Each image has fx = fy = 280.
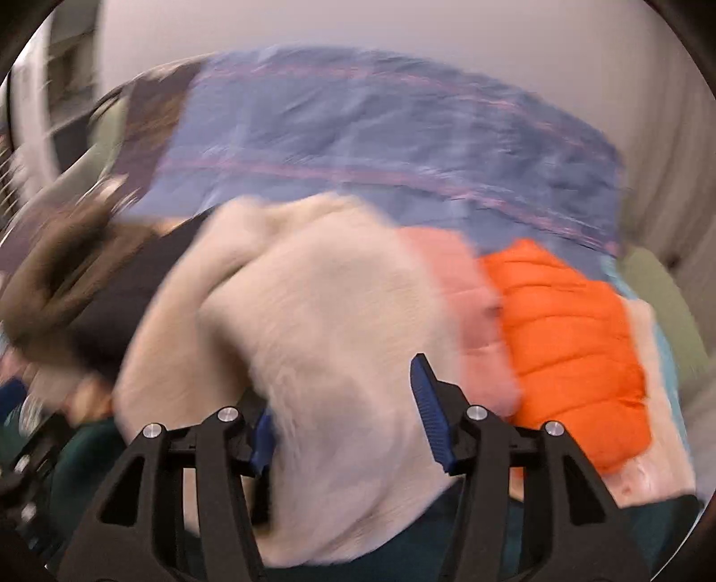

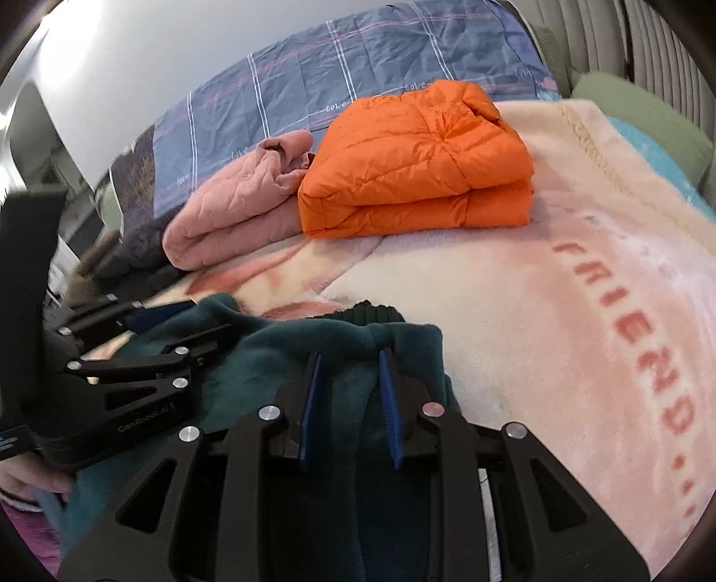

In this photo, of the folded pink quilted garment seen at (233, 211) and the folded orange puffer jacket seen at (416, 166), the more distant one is the folded pink quilted garment.
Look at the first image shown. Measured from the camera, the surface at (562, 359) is 8.5 in away.
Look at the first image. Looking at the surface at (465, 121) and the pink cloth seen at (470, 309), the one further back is the surface at (465, 121).
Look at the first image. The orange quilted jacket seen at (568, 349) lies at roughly 8.8 in from the camera.
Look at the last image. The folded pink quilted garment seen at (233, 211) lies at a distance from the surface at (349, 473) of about 11.6 in.
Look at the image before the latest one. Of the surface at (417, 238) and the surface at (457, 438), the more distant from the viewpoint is the surface at (417, 238).
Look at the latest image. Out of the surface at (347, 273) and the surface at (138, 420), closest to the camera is the surface at (138, 420).
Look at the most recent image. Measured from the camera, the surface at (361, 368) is 4.7 in away.
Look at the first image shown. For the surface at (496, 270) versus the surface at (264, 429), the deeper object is the surface at (496, 270).
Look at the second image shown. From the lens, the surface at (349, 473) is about 3.2 in away.
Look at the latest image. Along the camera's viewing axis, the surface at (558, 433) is 3.8 in out.
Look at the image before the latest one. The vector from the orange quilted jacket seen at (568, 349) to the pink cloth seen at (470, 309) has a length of 5.2 in.
